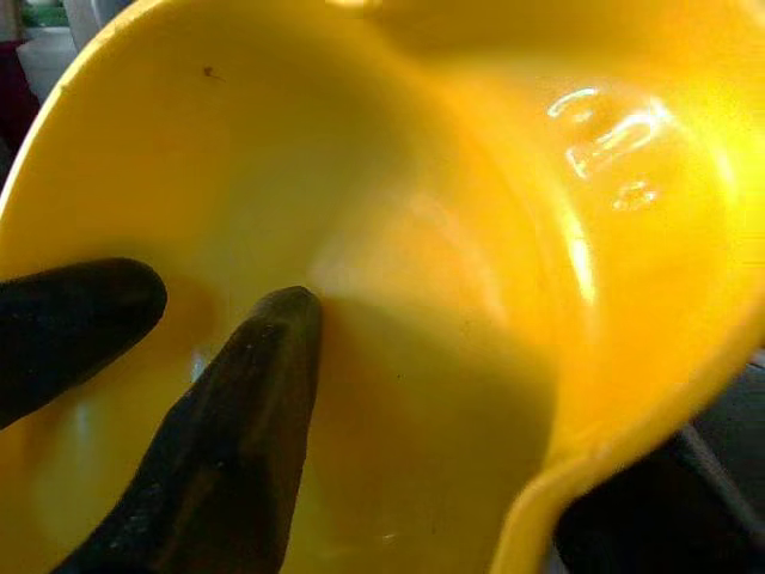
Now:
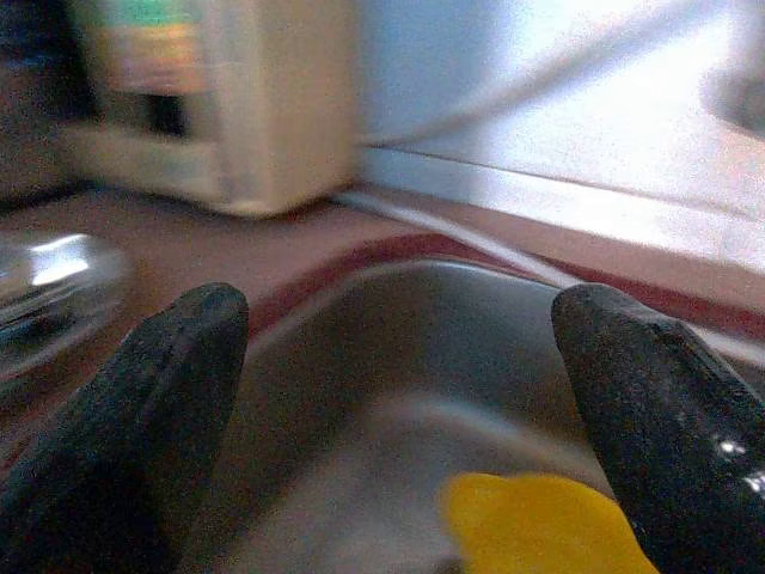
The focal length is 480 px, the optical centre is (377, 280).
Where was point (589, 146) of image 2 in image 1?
out of view
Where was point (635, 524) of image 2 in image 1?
on the gripper
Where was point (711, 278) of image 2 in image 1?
out of view
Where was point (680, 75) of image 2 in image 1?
out of view
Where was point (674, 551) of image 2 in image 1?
on the gripper
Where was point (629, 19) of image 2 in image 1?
out of view
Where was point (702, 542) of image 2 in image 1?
on the gripper
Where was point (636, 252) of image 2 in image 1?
out of view
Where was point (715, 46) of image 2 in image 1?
out of view
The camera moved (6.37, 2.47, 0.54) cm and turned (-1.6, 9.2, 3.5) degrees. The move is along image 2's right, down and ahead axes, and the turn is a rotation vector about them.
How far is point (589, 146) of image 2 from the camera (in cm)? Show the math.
In image 1: out of view, so can't triangulate
Estimated depth ~ 34.6 cm
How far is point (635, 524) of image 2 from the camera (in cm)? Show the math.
In image 1: it moves with the camera, so can't triangulate
Estimated depth ~ 7.1 cm
